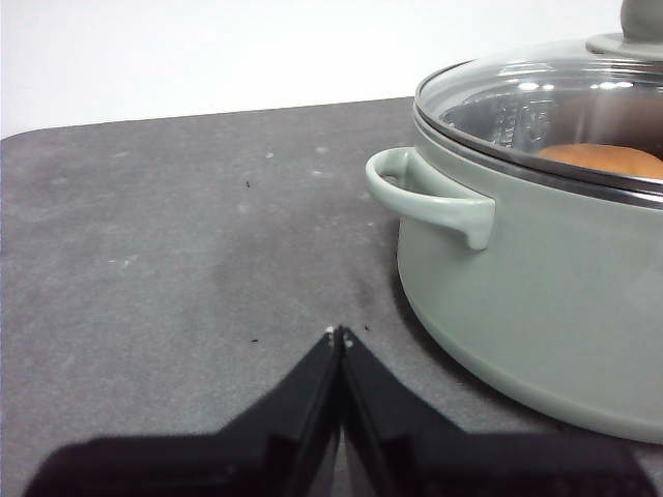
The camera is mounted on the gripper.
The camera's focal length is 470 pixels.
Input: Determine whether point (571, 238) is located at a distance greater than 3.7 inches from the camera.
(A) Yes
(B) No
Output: (A)
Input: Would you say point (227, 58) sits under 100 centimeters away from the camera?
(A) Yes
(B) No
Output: (A)
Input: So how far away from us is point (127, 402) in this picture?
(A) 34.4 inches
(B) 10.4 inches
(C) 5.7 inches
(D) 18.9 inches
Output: (B)
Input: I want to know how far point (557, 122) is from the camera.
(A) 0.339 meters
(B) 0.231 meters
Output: (A)
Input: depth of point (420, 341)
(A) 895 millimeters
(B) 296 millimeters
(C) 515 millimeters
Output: (B)
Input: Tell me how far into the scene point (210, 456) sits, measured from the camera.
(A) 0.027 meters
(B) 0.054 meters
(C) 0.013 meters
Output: (B)
